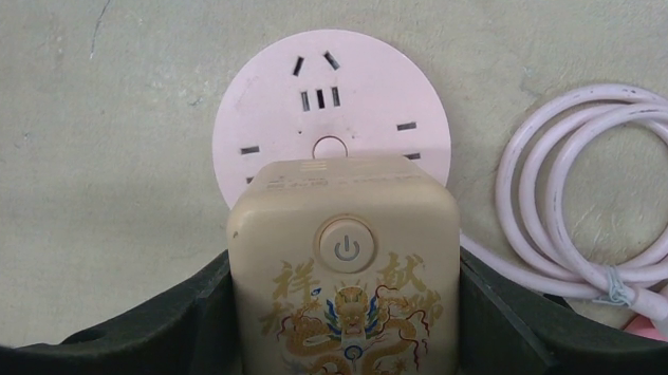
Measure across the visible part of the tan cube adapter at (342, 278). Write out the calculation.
Real span ≈ 5.4 cm
Endpoints: (235, 286), (458, 271)
Apparent span = √((458 - 235)² + (286 - 271)²) = 224 px
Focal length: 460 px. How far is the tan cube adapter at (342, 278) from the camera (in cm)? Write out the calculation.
Depth = focal length × real span / apparent span = 460 × 5.4 / 224 = 11.1 cm
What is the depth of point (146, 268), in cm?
23.6
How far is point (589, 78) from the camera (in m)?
0.207
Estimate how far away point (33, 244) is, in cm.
23.8
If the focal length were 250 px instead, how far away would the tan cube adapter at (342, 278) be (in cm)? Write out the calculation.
Depth = focal length × real span / apparent span = 250 × 5.4 / 224 = 6.0 cm
